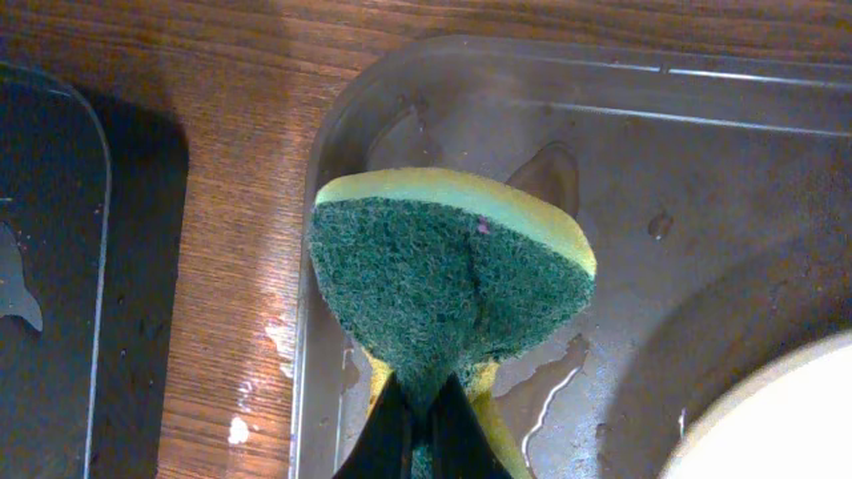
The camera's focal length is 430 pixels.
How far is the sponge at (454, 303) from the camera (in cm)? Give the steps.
Real size ≈ 4.9 cm
Endpoints: (309, 241), (540, 341)
Apparent size = √((540 - 309)² + (341 - 241)²) = 252 px
Depth = focal length × real size / apparent size = 430 × 4.9 / 252 = 8.4 cm
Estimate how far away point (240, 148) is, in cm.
16.2
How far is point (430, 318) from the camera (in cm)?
7.9
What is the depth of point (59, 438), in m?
0.201
